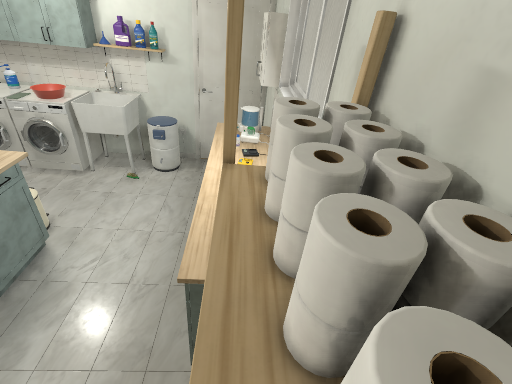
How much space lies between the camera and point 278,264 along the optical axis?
452mm

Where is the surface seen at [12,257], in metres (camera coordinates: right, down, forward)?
(-1.723, 0.464, 1.905)

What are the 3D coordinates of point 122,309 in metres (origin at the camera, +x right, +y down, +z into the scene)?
(-0.942, 0.829, 1.900)

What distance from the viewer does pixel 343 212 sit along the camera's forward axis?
26.3 centimetres

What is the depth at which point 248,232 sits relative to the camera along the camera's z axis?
0.524 metres

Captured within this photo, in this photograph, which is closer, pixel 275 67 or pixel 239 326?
pixel 239 326

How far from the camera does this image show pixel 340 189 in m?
0.342

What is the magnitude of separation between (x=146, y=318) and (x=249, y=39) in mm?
3035

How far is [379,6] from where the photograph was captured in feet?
2.265

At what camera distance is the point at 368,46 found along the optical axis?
0.630 m

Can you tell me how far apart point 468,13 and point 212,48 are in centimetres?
323.3

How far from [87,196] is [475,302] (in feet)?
11.110

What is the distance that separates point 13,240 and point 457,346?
2545 millimetres

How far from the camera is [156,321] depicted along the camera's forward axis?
185.1cm

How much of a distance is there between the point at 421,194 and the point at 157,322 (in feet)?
6.418

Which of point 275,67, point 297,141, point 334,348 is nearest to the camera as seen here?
point 334,348

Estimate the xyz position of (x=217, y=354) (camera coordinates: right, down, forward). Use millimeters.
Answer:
(-47, 200, 331)

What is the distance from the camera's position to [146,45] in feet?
10.319

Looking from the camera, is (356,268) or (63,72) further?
(63,72)

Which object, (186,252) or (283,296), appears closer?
(283,296)

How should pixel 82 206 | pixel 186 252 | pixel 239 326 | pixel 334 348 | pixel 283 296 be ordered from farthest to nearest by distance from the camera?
pixel 82 206, pixel 186 252, pixel 283 296, pixel 239 326, pixel 334 348

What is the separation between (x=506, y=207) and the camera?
1.110 feet

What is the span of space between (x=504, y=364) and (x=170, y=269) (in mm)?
2310
